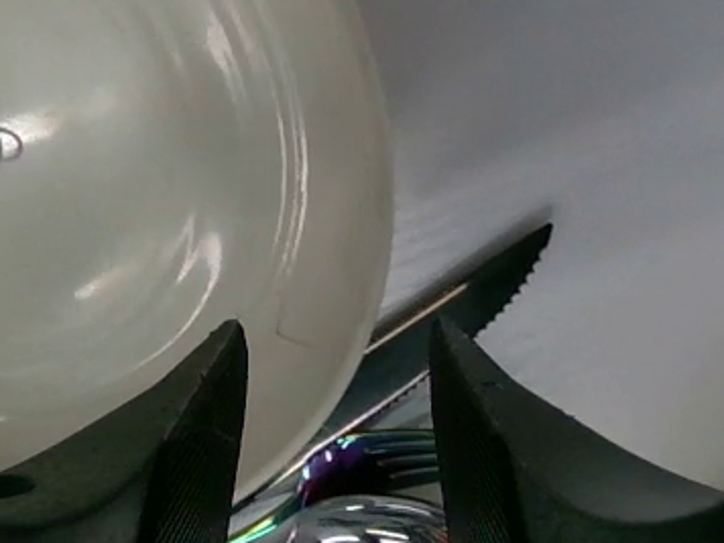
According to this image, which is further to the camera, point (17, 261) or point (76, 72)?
point (17, 261)

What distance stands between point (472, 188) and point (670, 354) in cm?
6.7

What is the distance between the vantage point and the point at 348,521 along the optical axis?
7.87 inches

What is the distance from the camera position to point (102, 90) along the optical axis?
14.9 centimetres

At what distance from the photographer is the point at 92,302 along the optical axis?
0.176m

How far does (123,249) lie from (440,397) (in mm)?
77

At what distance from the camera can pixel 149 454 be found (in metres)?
0.084

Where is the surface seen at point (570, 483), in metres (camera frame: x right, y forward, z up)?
(0.019, 0.075, -0.020)

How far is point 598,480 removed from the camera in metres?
0.076

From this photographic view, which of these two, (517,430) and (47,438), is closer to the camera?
(517,430)

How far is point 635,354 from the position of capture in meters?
0.192

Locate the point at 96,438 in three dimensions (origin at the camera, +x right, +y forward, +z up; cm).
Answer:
(-3.0, 9.1, -1.9)

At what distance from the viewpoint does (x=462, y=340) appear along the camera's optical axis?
130mm

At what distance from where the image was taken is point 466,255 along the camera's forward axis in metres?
0.176

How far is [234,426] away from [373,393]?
0.211ft

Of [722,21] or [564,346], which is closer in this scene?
[722,21]

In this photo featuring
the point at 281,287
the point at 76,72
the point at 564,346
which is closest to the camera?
the point at 76,72

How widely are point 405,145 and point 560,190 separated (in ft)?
0.113

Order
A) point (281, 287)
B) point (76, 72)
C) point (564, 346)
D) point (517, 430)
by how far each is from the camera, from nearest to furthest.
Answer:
1. point (517, 430)
2. point (76, 72)
3. point (281, 287)
4. point (564, 346)

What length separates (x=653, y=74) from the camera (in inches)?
6.08

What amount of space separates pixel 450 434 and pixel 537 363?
0.077 metres

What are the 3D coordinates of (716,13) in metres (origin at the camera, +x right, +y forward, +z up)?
(0.067, 0.148, 0.049)

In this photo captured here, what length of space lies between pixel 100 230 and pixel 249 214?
3.2cm
